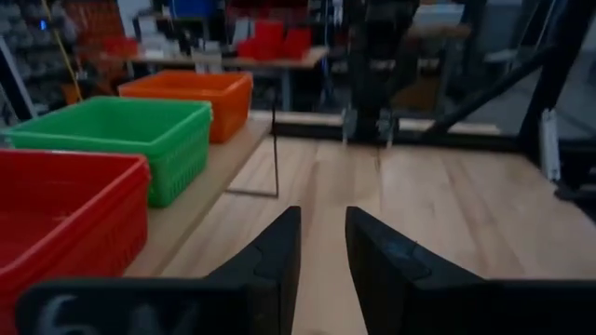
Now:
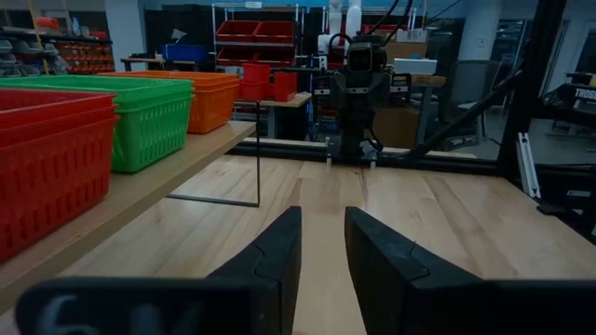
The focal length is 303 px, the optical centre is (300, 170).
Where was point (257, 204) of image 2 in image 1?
[276, 194]
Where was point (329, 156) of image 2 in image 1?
[344, 136]
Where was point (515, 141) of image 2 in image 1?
[539, 120]
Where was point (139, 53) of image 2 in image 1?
[146, 7]
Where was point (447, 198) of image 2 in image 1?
[462, 183]
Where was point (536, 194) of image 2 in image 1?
[556, 176]
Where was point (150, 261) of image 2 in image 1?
[183, 259]
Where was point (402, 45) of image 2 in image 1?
out of view
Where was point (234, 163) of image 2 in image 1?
hidden
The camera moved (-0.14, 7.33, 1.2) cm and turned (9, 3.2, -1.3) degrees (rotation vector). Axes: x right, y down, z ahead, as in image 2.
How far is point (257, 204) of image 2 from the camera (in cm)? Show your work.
In image 1: (276, 194)
Lens distortion: small
Without the rotation = (276, 194) rotated by (-9, -3.2, 1.3) degrees = (257, 242)
Shift in y = 242 − 204 = 38 px
Pixels from centre = 242 − 170 = 72 px
Depth = (focal length × move down − pixels from centre × move ahead) ÷ shift = (303 × 7.33 − 72 × 1.2) ÷ 38 = (2220.99 − 86.4) ÷ 38 = 2134.59 ÷ 38 = 56.2 cm
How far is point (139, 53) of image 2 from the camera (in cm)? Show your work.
In image 1: (146, 7)
Lens distortion: small
Without the rotation = (146, 7) rotated by (-9, -3.2, 1.3) degrees = (139, 57)
Shift in y = 57 − 53 = 4 px, too small to triangulate
Depth by eye ≈ 474.4 cm
